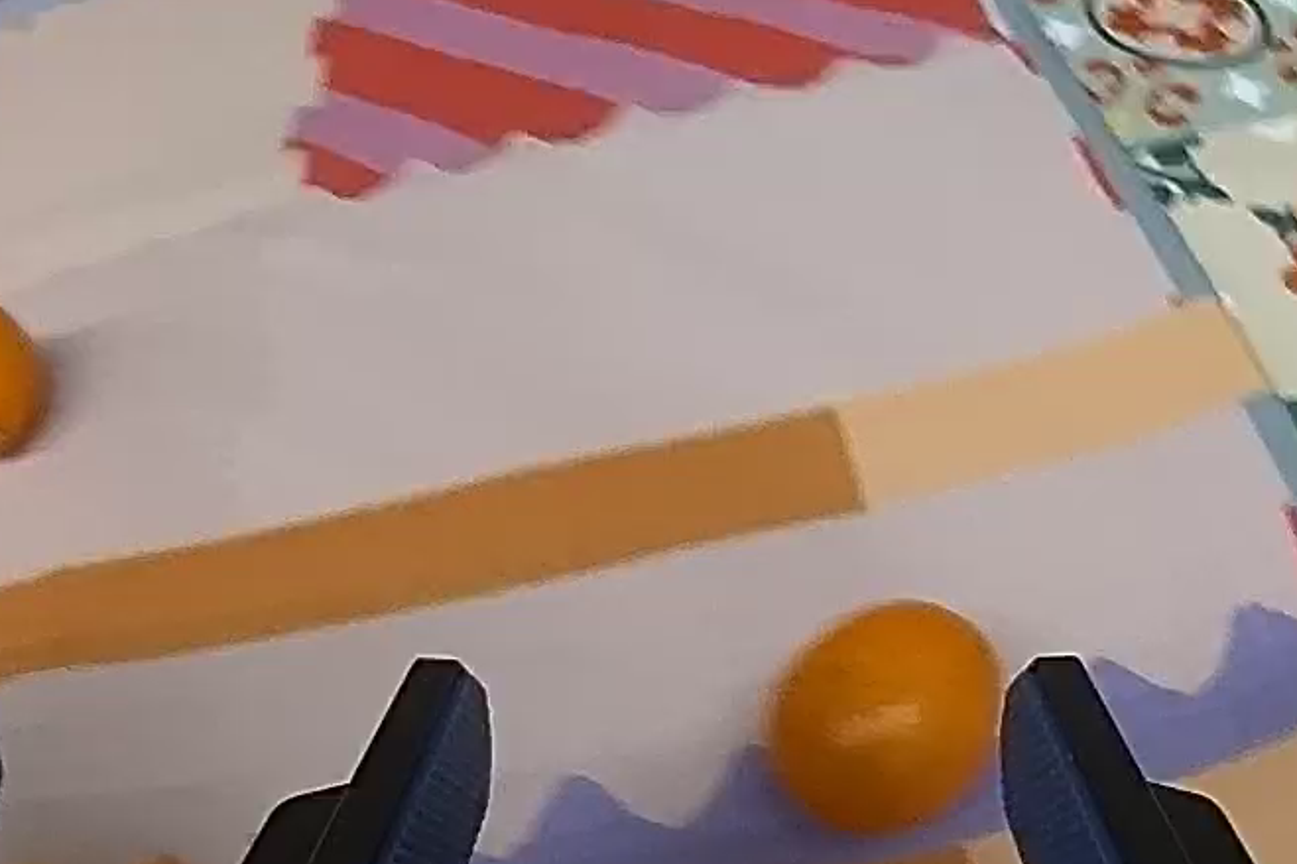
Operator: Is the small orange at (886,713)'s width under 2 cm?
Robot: nope
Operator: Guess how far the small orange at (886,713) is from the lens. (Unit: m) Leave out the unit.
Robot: 0.157
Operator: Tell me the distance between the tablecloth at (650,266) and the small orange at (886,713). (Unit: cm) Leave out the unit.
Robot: 12.6
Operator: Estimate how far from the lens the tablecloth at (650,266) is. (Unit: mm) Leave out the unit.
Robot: 256
